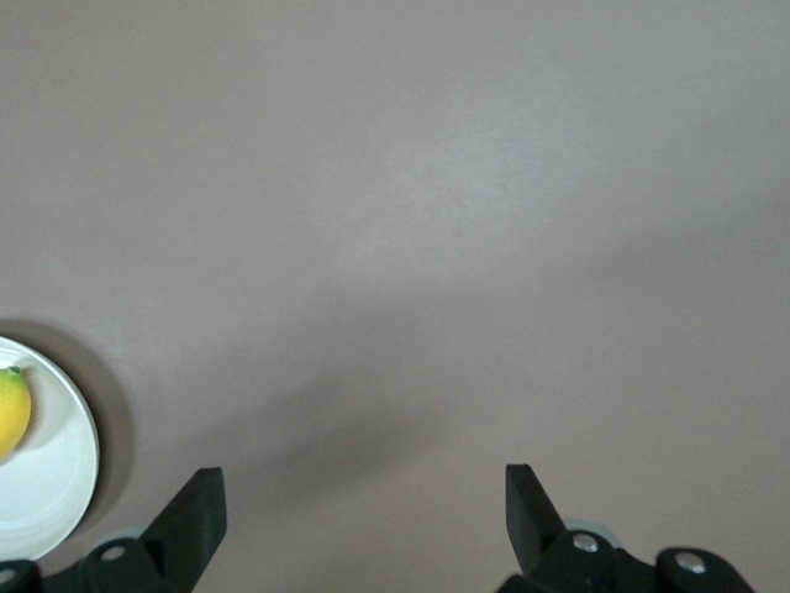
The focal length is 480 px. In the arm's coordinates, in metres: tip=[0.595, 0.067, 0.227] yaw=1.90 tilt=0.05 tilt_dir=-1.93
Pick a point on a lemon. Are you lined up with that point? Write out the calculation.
Lemon: pixel (15, 395)
Going straight down, the gripper lands at: (393, 349)
Gap right in the image ~ -0.292 m
Gap up in the image ~ -0.029 m
Image right, in the arm's axes = (cos(yaw), sin(yaw)) = (cos(1.90), sin(1.90)) = (-0.323, 0.946)
Image up, in the arm's axes = (-sin(yaw), cos(yaw)) = (-0.946, -0.323)
Move = gap right * image right + gap up * image up = -0.292 * (-0.323, 0.946) + (-0.029) * (-0.946, -0.323) = (0.122, -0.267) m
Target = tip + move = (0.595, 0.067) + (0.122, -0.267) = (0.717, -0.200) m
Distance to move = sqrt(0.122**2 + (-0.267)**2) = 0.294 m
Lined up (within 0.02 m)? 0.294 >= 0.02, so no
